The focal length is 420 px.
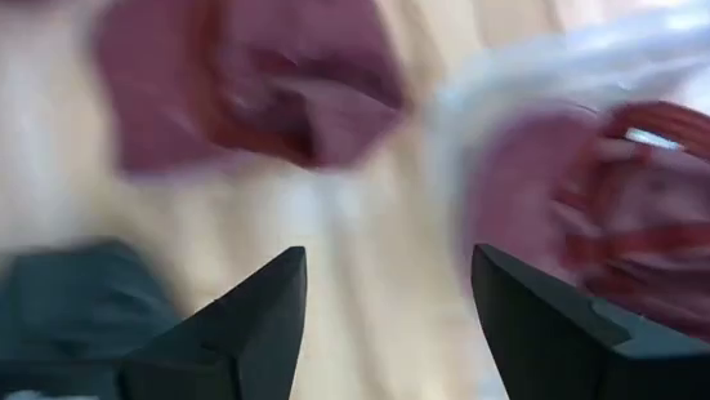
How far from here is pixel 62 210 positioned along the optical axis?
350mm

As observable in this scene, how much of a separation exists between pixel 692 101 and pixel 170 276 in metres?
0.418

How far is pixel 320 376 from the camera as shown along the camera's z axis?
1.082 feet

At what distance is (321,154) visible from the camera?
0.849ft

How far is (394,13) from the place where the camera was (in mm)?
321

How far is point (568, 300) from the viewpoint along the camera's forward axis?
0.247 ft

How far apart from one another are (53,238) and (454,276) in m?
0.333

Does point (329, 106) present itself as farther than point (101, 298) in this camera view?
No

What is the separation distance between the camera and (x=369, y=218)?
1.065 ft

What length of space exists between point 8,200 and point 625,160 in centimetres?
49.6

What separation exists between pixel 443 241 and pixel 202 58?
23.4 cm

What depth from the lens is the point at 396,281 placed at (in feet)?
1.059

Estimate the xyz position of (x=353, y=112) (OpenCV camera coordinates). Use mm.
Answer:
(-1, -58, 279)

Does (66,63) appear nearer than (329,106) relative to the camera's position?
No

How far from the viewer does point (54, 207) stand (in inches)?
13.82

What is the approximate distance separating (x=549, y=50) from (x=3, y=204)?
46.3cm

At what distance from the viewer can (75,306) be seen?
34.5 cm

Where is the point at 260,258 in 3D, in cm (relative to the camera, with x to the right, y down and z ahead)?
(-7.5, 4.7, 33.4)

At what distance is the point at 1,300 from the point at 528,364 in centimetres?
43.6

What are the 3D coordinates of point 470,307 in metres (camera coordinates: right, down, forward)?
(0.088, 0.082, 0.317)
